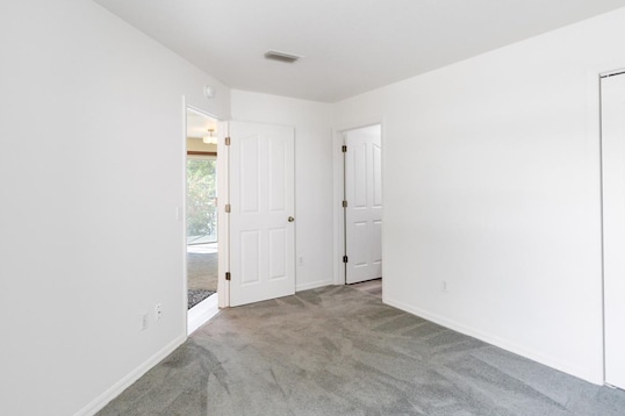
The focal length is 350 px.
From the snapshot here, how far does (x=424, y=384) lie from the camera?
7.81ft

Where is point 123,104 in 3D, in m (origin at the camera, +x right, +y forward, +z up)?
(-1.27, 2.28, 0.70)

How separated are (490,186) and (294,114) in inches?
96.8

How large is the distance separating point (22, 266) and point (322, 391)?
182cm

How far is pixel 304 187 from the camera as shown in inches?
177

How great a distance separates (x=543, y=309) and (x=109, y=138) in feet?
10.7

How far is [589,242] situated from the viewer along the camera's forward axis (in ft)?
7.84

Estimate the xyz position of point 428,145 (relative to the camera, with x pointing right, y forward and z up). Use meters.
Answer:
(1.14, 3.43, 0.62)

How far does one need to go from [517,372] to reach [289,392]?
1.61 m

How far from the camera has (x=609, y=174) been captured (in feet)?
7.54

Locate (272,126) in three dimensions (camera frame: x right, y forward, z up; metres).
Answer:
(-0.48, 4.11, 0.99)

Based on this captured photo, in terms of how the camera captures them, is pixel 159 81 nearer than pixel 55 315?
No

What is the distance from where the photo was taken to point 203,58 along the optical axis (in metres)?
2.94

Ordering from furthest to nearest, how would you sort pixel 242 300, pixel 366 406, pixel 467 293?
1. pixel 242 300
2. pixel 467 293
3. pixel 366 406

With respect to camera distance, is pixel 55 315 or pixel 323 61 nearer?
pixel 55 315

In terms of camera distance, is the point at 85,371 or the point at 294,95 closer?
the point at 85,371

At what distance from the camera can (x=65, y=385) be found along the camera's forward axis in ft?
6.15

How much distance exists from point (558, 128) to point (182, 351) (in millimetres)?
3318

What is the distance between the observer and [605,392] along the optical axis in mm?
2297

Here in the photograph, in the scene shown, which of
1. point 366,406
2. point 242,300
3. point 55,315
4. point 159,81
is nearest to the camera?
point 55,315

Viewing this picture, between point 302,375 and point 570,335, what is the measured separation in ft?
6.21

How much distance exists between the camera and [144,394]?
225cm

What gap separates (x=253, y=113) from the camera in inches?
160
